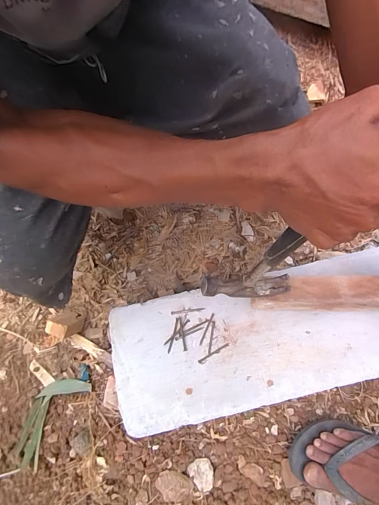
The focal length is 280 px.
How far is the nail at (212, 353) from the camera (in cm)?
42.9
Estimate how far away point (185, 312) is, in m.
0.44
